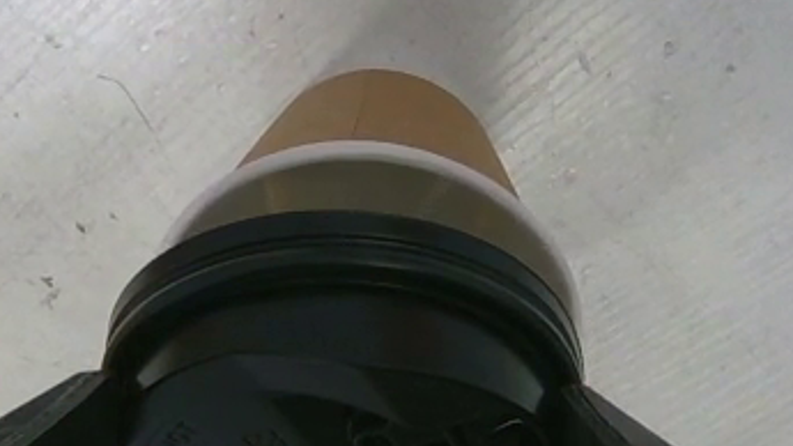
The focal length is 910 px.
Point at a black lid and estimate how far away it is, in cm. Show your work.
Pixel: (341, 375)
Edge pixels: (116, 372), (543, 433)
Size in pixels = √((543 - 116)² + (433 - 372)²) = 431 px
Physical size ≈ 6.8 cm
Depth = focal length × physical size / size in pixels = 910 × 6.8 / 431 = 14.4 cm
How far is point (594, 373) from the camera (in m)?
0.293
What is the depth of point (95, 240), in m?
0.277
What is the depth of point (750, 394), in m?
0.294
